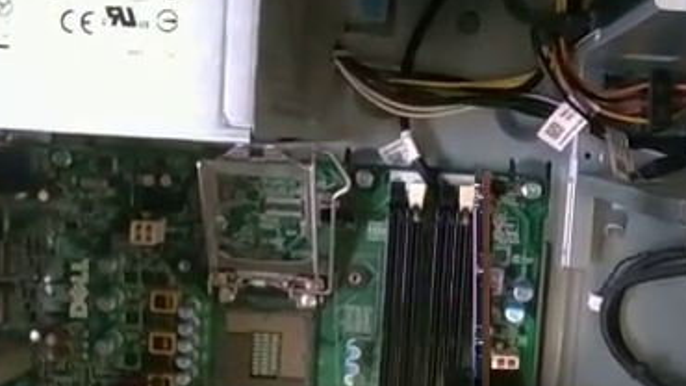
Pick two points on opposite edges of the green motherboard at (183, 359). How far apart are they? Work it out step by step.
Actual size ≈ 17.7 cm
Endpoints: (35, 357), (438, 365)
Apparent size = sqrt((438 - 35)^2 + (365 - 357)^2) = 403 px
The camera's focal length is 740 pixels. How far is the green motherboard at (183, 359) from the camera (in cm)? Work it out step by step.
Distance from the camera = focal length * actual size / apparent size = 740 * 17.7 / 403 = 32.5 cm
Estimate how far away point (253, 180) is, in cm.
31.5
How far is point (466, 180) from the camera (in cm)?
30.8
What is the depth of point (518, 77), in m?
0.31
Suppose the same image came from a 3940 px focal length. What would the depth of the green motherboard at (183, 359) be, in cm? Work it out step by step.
Distance from the camera = focal length * actual size / apparent size = 3940 * 17.7 / 403 = 173.0 cm
